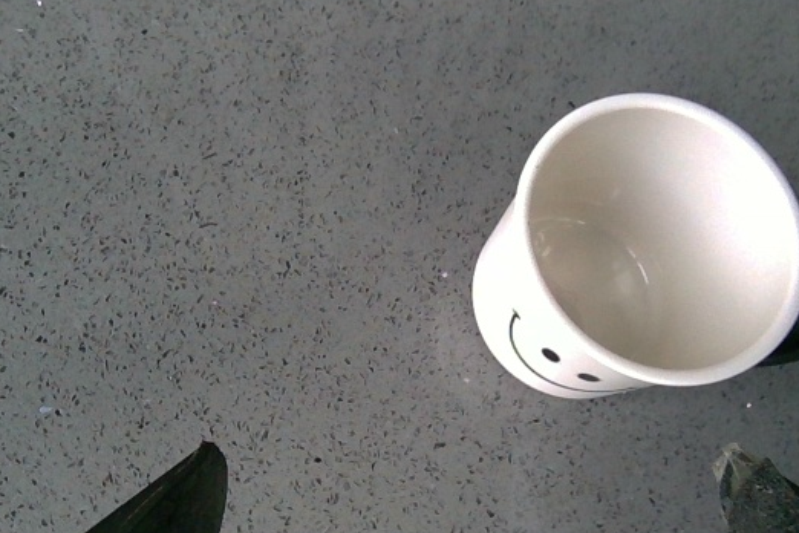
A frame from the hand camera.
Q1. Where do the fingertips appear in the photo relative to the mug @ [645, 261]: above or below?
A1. below

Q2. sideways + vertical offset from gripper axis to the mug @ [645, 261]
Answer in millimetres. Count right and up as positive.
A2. (93, -35)

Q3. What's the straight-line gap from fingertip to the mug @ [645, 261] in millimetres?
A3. 197

